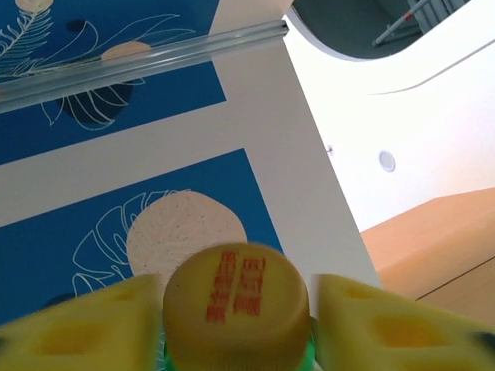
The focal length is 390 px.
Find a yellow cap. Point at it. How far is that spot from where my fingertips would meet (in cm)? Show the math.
Where the fingertips would meet: pixel (238, 294), depth ~ 9.4 cm
Yellow cap: pixel (236, 299), depth ~ 8.0 cm
Ahead = object depth - fingertip depth = 8.0 - 9.4 = -1.4 cm
Right of the fingertips ~ -0.1 cm
Down from the fingertips ~ -0.4 cm
Distance = sqrt(ahead**2 + right**2 + down**2) = sqrt((-1.4)**2 + (-0.1)**2 + (-0.4)**2) = 1.5 cm
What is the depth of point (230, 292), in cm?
8.1
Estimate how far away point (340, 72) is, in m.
2.496
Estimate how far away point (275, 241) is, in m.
0.823
